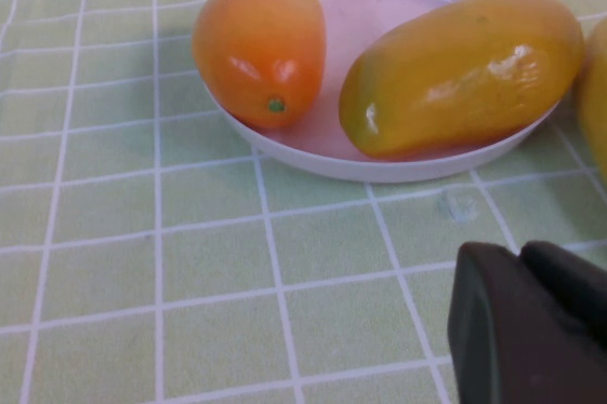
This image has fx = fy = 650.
What is the real-world size of the mango @ column 463, row 75 at its longest? Use cm. Use a full sentence.
The object referred to as the mango @ column 463, row 75 is roughly 10.8 centimeters long.
what is distance of the mango @ column 463, row 75 to the camera
Use cm. Use a full sentence.
From the viewpoint of this photo, the mango @ column 463, row 75 is 26.9 centimeters away.
Let's figure out how wide the mango @ column 463, row 75 is. Use cm. Use a full sentence.
The breadth of the mango @ column 463, row 75 is about 6.5 centimeters.
